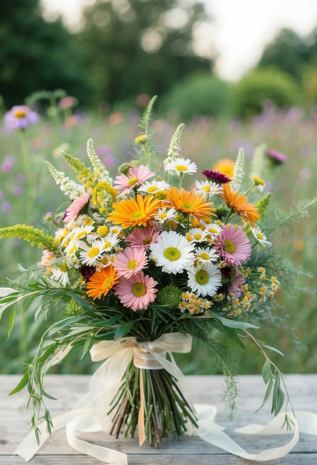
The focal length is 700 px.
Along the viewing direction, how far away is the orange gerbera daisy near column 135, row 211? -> ~102.7 cm
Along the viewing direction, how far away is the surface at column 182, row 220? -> ~105.5 cm
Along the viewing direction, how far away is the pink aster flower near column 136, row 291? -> ~101.8 cm
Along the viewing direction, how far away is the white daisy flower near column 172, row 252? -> ~100.4 cm
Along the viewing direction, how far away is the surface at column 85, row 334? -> ~104.9 cm
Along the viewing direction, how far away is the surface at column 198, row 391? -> ~139.9 cm
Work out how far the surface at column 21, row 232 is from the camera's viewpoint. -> ~103.7 cm
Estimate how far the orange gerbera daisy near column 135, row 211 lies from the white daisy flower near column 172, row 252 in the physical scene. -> ~8.4 cm
